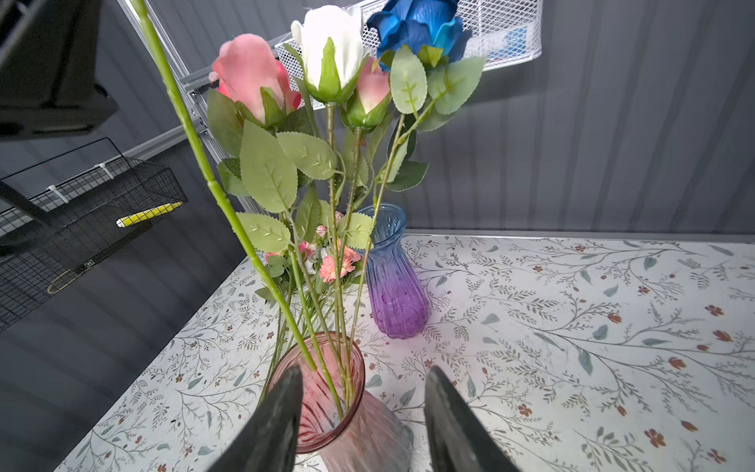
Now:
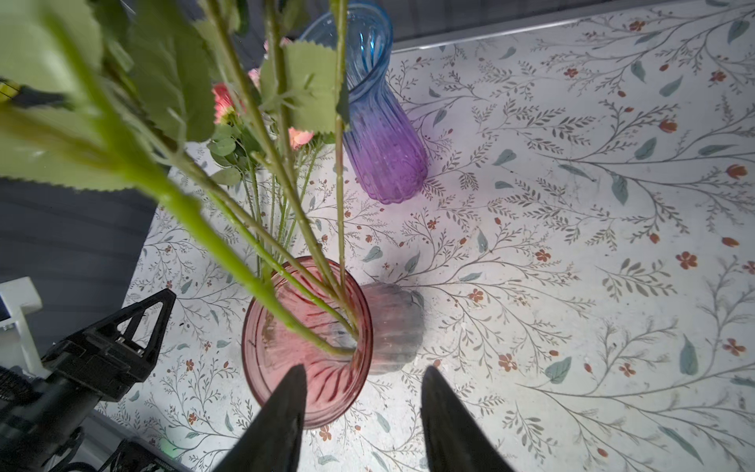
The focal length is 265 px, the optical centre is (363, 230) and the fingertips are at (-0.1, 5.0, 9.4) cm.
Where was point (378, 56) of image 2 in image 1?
[397, 229]
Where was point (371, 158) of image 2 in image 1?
[385, 299]
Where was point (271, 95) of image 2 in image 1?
[342, 230]
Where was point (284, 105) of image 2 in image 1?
[346, 234]
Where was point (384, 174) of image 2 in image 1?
[394, 314]
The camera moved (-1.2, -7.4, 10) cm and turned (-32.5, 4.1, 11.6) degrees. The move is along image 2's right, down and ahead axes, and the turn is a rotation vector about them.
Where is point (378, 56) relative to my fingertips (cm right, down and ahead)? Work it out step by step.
Same point in image 1: (397, 229)
Lens distortion: small
Corrected for the turn = (397, 229) rotated by (32.5, -4.1, -11.6) degrees = (364, 55)
Parallax in x = 364 - 378 = -14 px
Pixels from centre = 364 - 363 = 1 px
Depth = (focal length * move right - pixels from centre * move ahead) / parallax = (265 * (-1.2) - 1 * 10) / (-14) = (-318 - 10) / (-14) = -328 / (-14) = 23.4 cm
Right of the camera: about 1.4 cm
Down from the camera: about -14.4 cm
From the fingertips = (right, down, depth) - fingertips = (1.4, -14.4, 23.4) - (-0.1, 5.0, 9.4) = (1.5, -19.4, 14.0) cm
If I closed now, would that point be between the fingertips? no
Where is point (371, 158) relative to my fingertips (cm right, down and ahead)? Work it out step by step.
Same point in image 1: (385, 299)
Lens distortion: small, but non-square pixels can throw off triangulation
Depth: about 30.7 cm
Right of the camera: about 0.9 cm
Down from the camera: about -7.7 cm
From the fingertips = (right, down, depth) - fingertips = (0.9, -7.7, 30.7) - (-0.1, 5.0, 9.4) = (1.0, -12.7, 21.3) cm
If I closed now, would that point be between the fingertips? no
